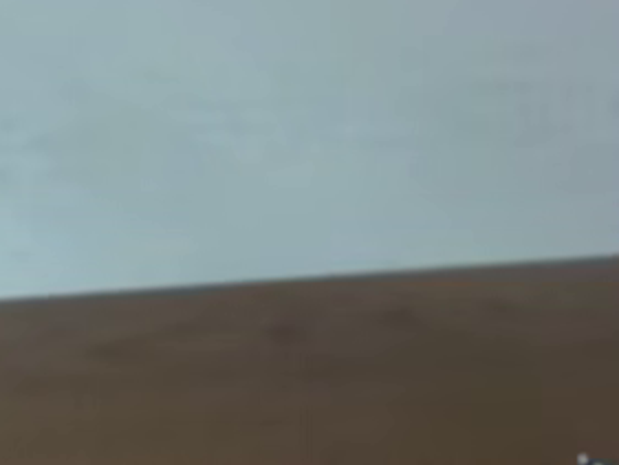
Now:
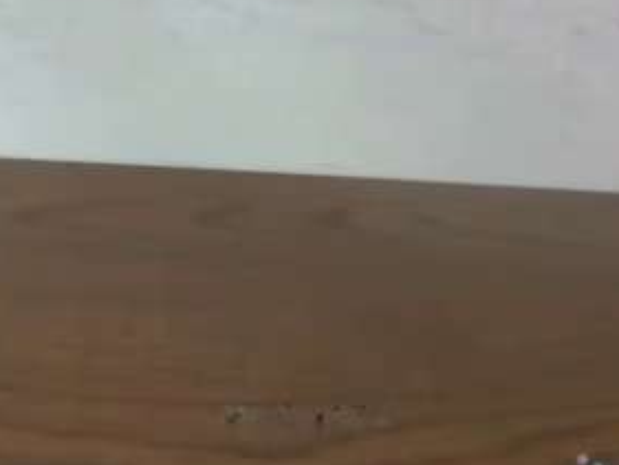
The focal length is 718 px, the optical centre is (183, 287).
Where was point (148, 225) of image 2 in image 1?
[221, 345]
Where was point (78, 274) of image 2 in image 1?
[159, 402]
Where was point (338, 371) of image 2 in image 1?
out of view
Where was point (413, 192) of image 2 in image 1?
[479, 279]
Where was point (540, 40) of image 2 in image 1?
[582, 118]
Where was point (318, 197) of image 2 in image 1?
[384, 295]
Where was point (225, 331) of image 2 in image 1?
[308, 446]
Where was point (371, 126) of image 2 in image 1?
[426, 221]
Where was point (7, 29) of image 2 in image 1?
[71, 179]
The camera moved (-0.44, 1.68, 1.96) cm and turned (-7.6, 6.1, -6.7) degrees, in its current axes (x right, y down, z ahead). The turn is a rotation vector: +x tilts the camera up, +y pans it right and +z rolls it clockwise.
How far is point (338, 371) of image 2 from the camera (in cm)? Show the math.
In image 1: out of view, so can't triangulate
Depth ~ 39.0 cm
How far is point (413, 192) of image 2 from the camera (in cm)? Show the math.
In image 1: (479, 279)
Lens distortion: small
Without the rotation = (479, 279) rotated by (7.6, -6.1, 6.7) degrees = (399, 215)
Parallax in y = 215 - 192 = 23 px
Pixels from centre = 215 - 287 = -72 px
Depth = (focal length * move down - pixels from centre * move ahead) / parallax = (718 * 1.68 - (-72) * 1.96) / 23 = (1206.24 - (-141.12)) / 23 = 1347.36 / 23 = 58.6 cm
